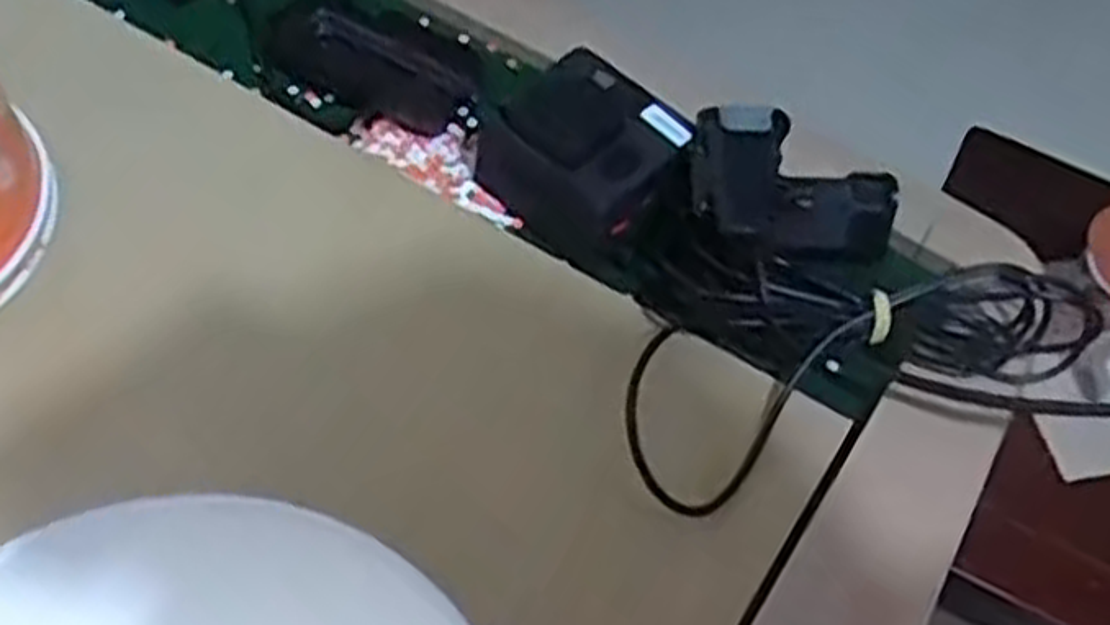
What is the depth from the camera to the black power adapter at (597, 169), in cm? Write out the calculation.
Edges: (481, 117), (643, 226)
Physical size across the line of sight ~ 8.9 cm
Size in the image = sqrt((643 - 481)**2 + (226 - 117)**2) = 195 px
Focal length ~ 1180 px
Distance = focal length * physical size / size in the image = 1180 * 8.9 / 195 = 53.9 cm
